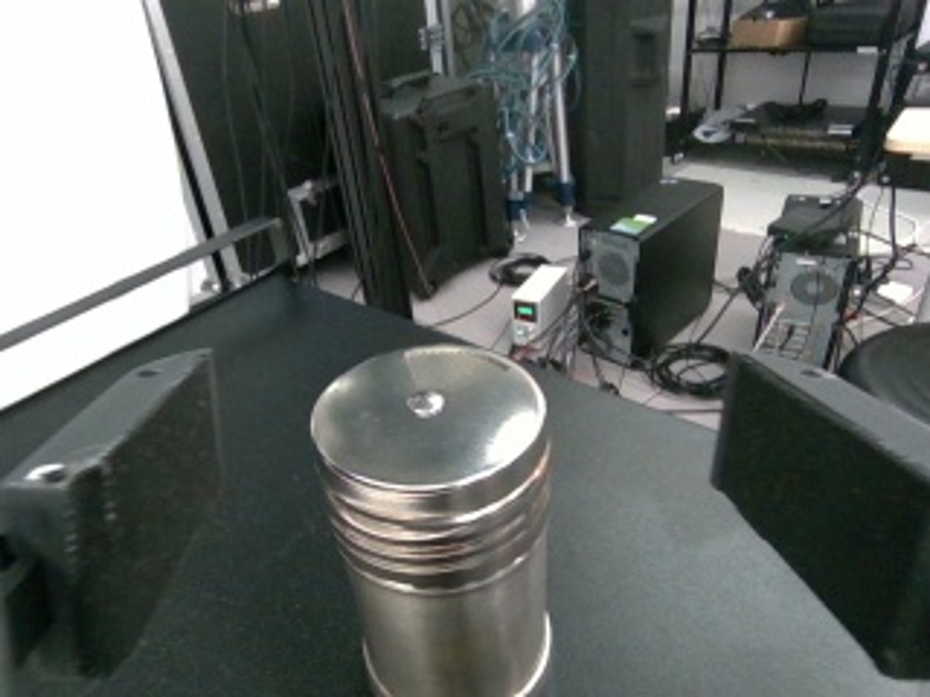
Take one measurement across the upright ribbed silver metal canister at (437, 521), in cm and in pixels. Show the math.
Physical size ≈ 3.7 cm
Edge pixels: (332, 521), (547, 521)
Size in pixels = 547 - 332 = 215 px
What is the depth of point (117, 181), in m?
1.600
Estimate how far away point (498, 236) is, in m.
2.122
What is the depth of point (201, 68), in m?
1.703
